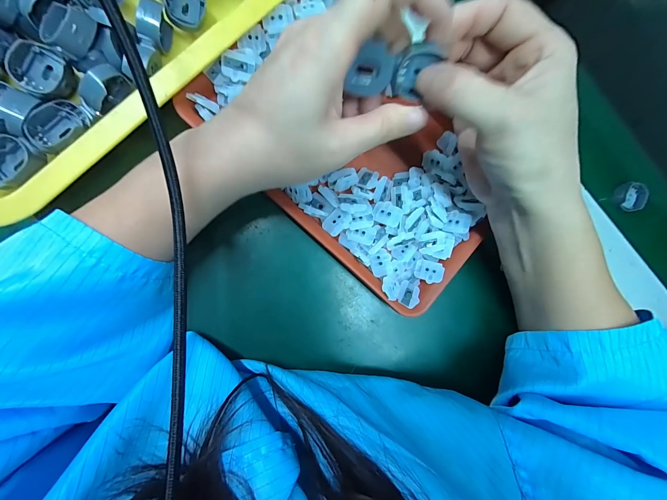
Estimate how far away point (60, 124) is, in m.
0.17
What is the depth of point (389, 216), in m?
0.21
